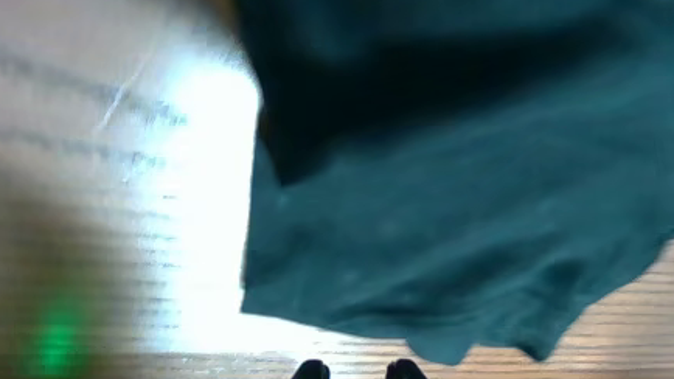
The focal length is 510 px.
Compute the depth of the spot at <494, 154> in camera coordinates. 13 centimetres
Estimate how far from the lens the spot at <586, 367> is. 22 centimetres
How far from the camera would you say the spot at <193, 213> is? 13 centimetres
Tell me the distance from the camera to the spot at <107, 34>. 10 centimetres
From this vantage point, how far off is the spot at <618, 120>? 14 centimetres
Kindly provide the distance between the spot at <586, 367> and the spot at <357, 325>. 12 centimetres
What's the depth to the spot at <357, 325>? 17 centimetres
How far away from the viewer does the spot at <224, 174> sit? 13 centimetres
